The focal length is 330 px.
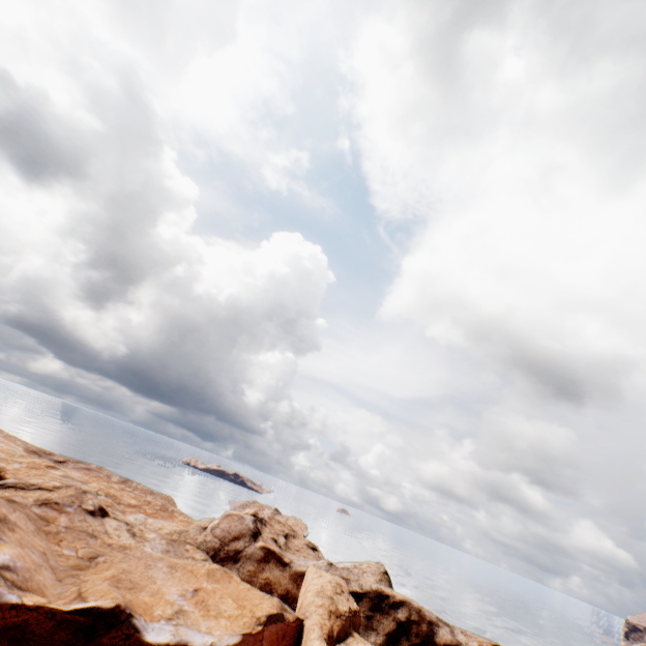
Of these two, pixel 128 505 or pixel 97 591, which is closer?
pixel 97 591

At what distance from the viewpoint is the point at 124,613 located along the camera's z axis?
1649 centimetres

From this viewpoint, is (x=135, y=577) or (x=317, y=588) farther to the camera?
(x=317, y=588)

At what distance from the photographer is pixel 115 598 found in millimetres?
16436

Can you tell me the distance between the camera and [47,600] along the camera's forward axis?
14.9 meters

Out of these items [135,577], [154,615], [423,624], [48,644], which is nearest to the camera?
[48,644]

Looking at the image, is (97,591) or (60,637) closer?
(60,637)

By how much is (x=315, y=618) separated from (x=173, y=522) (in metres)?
28.5

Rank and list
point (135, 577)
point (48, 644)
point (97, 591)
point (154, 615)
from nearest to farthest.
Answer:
1. point (48, 644)
2. point (97, 591)
3. point (154, 615)
4. point (135, 577)

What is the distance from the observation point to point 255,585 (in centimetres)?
3589

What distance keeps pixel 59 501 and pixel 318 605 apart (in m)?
22.1

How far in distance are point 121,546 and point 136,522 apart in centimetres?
1678

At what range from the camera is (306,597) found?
28103 millimetres

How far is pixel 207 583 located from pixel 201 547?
57.4 feet

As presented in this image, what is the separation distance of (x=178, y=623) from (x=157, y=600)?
2532 mm

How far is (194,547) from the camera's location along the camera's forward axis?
128ft

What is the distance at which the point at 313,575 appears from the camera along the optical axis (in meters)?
33.1

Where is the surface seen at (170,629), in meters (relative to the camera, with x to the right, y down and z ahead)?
(-8.21, 16.52, 17.52)

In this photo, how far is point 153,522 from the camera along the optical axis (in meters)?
41.8

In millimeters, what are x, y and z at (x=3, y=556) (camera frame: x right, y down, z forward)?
(-15362, 11266, 15705)

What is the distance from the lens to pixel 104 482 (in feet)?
151

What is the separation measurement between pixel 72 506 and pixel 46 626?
12868mm

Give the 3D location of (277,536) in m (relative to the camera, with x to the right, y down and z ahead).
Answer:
(-6.42, 30.34, 46.37)
